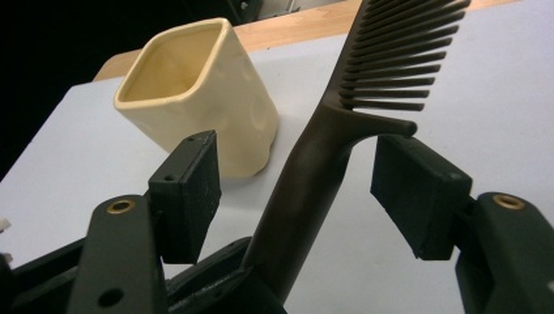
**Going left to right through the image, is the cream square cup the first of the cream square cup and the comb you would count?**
yes

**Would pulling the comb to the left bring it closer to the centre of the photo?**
yes

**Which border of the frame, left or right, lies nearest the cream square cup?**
left

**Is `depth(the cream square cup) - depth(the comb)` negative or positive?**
positive

